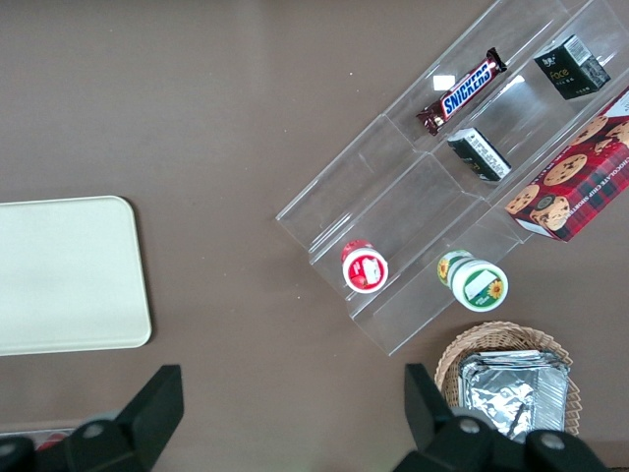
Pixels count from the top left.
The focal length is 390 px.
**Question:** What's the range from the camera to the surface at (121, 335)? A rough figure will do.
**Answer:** approx. 65 cm

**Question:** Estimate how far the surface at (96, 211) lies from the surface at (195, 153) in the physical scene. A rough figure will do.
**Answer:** approx. 18 cm

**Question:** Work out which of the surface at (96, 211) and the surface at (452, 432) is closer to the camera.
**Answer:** the surface at (452, 432)

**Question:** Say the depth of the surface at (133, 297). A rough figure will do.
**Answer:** approx. 63 cm

